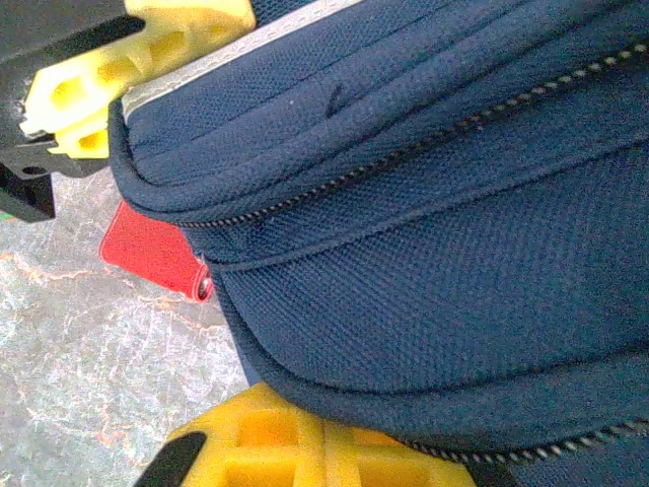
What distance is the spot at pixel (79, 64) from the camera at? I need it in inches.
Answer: The camera is 3.6 in from the spot at pixel (79, 64).
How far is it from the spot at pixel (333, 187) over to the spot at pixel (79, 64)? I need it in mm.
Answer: roughly 70 mm
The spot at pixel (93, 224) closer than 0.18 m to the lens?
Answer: No.
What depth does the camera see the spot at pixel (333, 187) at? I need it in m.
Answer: Estimated at 0.070 m.
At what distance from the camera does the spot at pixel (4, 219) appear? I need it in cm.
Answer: Its depth is about 39.6 cm.
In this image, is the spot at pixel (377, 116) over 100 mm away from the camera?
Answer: No.
